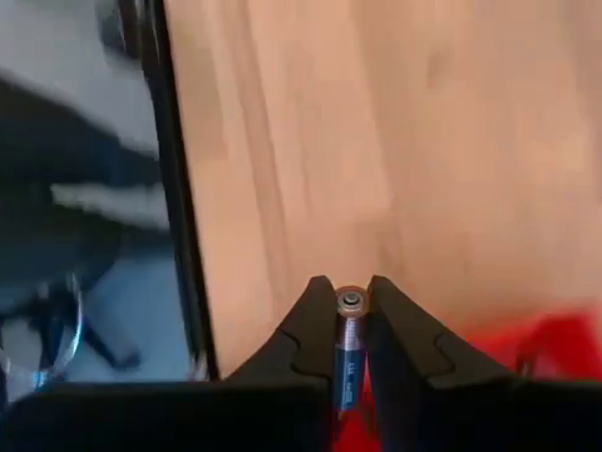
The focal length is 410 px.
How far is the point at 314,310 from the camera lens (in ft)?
0.270

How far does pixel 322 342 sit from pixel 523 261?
26.1cm

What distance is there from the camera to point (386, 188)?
1.055 ft

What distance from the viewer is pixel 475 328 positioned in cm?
29.2

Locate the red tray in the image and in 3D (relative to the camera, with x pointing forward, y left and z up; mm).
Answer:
[541, 345], at (275, -165, -83)

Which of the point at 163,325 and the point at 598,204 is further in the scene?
the point at 163,325

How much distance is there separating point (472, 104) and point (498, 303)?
0.479ft

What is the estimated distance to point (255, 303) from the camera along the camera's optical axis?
1.193 feet

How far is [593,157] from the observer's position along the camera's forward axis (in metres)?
0.267

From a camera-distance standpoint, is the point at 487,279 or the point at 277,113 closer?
the point at 487,279

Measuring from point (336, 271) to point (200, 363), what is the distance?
0.517ft

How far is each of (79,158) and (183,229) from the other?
56.5 centimetres

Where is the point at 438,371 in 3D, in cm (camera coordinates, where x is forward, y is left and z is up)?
(6.1, -2.1, -2.2)

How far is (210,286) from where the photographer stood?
0.383 meters

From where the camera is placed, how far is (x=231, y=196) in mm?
378

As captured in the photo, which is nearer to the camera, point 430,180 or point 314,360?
point 314,360

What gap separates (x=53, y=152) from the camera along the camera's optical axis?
0.780 metres

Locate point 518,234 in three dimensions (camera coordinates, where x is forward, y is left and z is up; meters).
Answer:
(0.284, -0.154, -0.006)
